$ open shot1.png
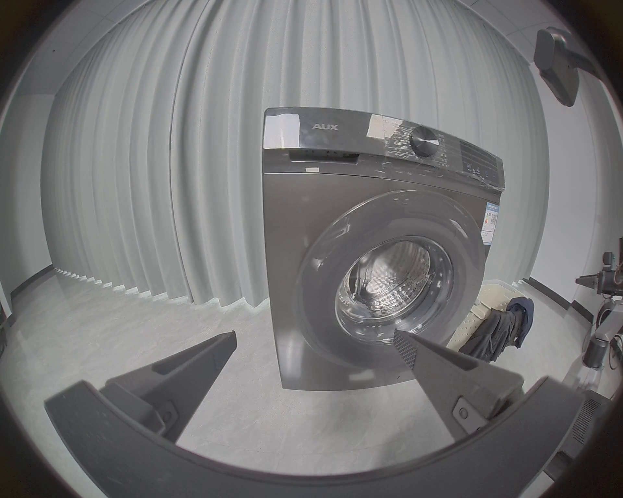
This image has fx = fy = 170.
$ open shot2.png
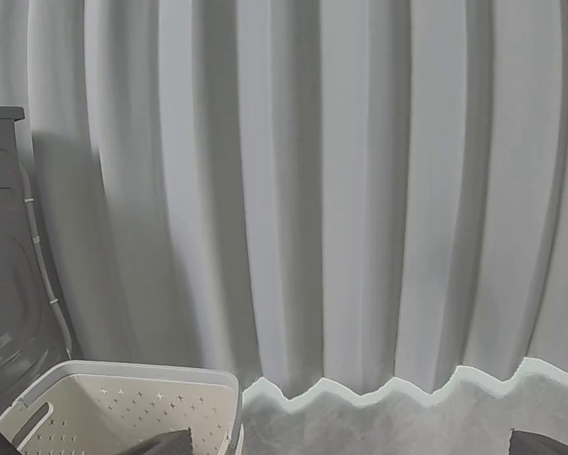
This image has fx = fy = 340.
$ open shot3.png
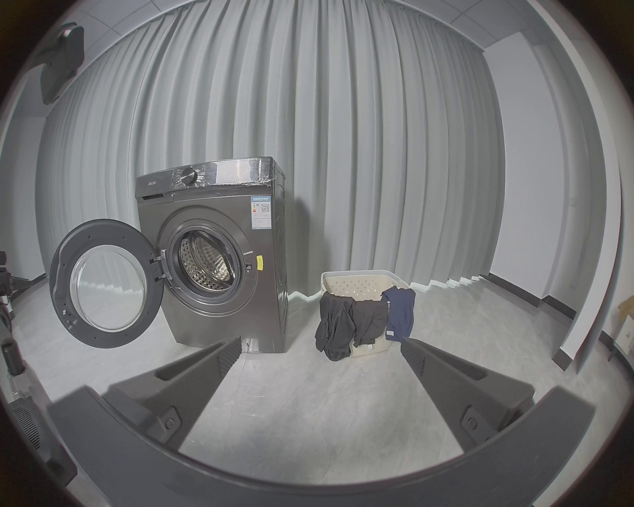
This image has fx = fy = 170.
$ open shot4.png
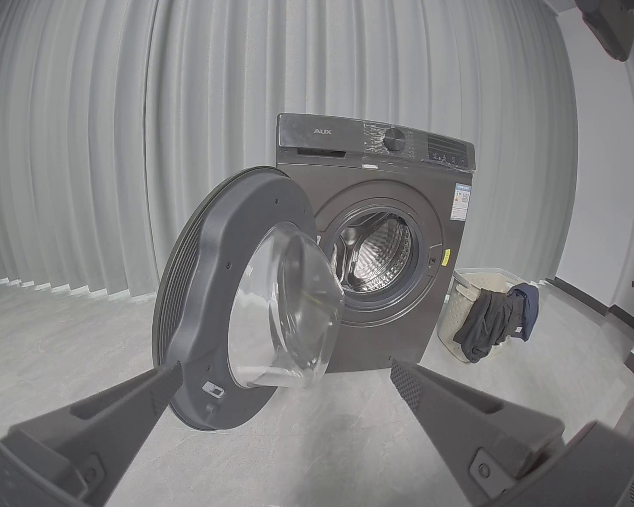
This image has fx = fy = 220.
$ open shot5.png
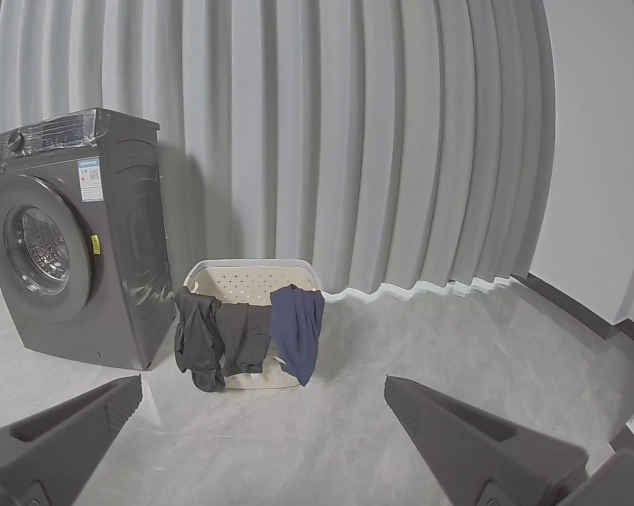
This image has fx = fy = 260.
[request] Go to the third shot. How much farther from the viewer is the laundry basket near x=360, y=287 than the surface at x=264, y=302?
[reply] 25 cm
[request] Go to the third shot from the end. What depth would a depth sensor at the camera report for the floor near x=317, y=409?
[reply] 50 cm
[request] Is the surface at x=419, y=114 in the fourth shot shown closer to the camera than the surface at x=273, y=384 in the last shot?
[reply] Nope
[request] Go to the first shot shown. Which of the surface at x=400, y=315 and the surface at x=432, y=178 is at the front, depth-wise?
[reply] The surface at x=432, y=178
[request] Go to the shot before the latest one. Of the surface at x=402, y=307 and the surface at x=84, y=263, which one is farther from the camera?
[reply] The surface at x=84, y=263
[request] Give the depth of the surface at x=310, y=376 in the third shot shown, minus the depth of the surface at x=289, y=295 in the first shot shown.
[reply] 28 cm
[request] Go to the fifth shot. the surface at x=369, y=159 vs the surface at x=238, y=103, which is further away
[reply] The surface at x=369, y=159
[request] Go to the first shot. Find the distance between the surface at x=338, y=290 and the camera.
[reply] 34 cm
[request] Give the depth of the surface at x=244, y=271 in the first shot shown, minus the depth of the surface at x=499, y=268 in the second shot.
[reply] 13 cm
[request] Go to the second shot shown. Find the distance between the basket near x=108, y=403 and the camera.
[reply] 58 cm
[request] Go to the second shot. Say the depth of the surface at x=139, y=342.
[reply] 91 cm
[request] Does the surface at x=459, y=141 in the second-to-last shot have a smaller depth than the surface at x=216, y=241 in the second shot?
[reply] Yep
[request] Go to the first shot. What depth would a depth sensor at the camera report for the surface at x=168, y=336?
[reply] 67 cm
